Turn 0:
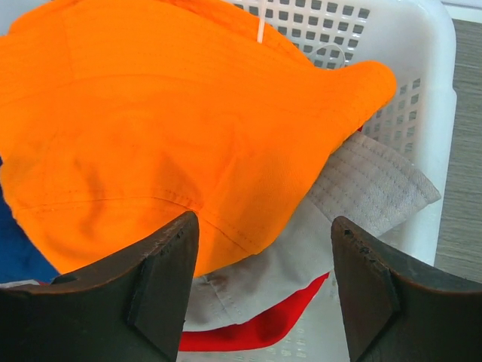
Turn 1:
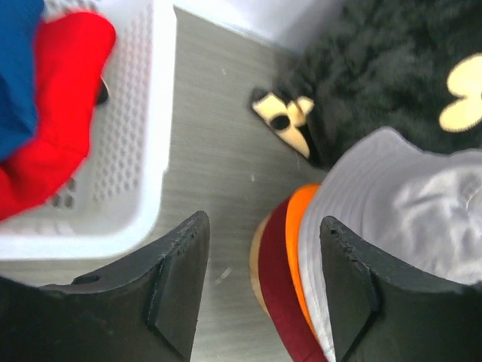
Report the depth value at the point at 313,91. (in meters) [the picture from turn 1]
0.438 m
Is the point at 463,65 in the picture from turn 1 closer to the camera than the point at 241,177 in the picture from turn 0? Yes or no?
No
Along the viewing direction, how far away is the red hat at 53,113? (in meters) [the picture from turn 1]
0.246 m
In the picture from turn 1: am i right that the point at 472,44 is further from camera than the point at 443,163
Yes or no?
Yes
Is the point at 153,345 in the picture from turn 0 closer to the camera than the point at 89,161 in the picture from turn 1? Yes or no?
Yes
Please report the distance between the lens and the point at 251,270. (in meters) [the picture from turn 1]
0.373 m
